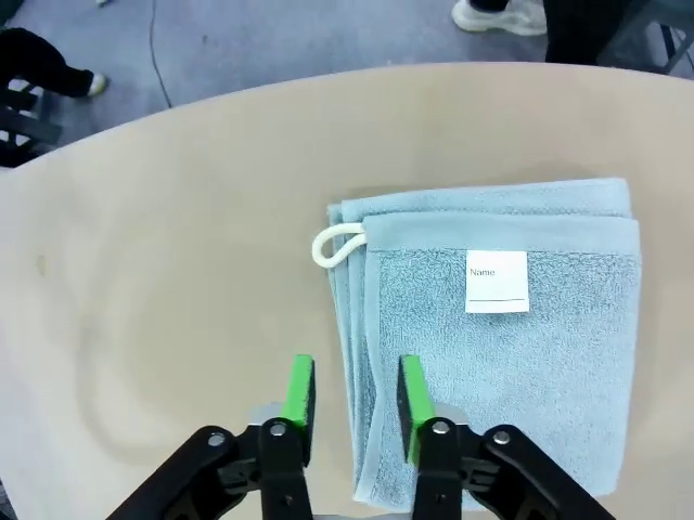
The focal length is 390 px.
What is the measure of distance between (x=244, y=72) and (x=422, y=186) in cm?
119.9

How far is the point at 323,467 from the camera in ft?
0.776

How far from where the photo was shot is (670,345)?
0.182m

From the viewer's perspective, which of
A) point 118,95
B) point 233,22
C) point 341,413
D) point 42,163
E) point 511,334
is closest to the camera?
point 511,334

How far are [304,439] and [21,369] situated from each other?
40.8 cm

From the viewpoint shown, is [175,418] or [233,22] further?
[233,22]

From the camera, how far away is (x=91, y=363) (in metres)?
0.278

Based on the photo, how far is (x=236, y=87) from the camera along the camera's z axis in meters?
1.178

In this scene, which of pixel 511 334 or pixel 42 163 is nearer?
pixel 511 334

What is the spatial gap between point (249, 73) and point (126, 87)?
23.19 inches

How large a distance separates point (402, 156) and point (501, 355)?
0.124m

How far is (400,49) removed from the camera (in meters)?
1.048

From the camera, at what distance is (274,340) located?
0.236 m

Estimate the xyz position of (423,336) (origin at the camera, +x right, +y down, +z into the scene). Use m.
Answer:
(0.042, 0.038, 0.214)

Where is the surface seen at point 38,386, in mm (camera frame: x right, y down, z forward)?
(-324, 124, 305)

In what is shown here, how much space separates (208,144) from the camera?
238 millimetres

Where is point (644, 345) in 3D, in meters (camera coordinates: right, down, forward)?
(0.179, 0.047, 0.186)

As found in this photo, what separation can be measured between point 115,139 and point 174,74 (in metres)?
1.245

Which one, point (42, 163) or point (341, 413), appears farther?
point (42, 163)

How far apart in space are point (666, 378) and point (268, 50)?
52.32 inches

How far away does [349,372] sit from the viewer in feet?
0.741

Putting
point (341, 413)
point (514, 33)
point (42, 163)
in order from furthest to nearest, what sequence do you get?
point (514, 33)
point (42, 163)
point (341, 413)

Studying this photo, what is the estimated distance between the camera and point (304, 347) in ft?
0.762
